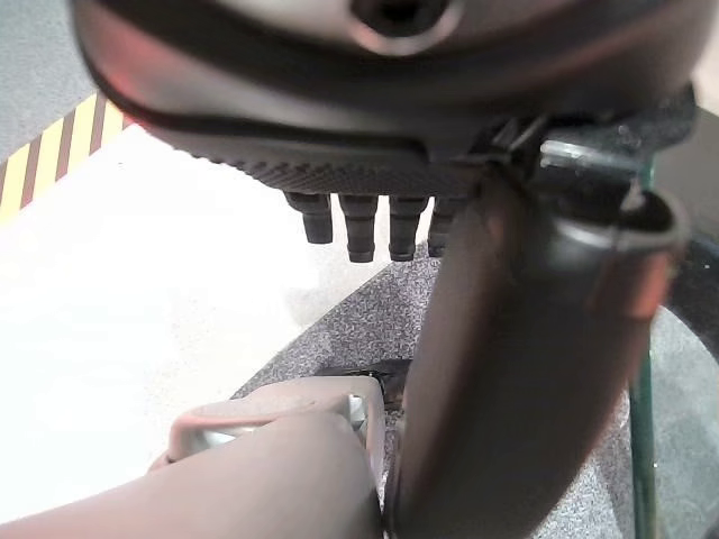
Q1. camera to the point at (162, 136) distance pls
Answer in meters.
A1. 0.063

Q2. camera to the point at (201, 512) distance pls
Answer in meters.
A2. 0.065

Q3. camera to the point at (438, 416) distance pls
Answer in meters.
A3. 0.082

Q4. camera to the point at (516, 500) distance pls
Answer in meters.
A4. 0.081

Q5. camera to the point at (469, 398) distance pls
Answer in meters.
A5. 0.075

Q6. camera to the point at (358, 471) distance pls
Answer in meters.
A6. 0.106

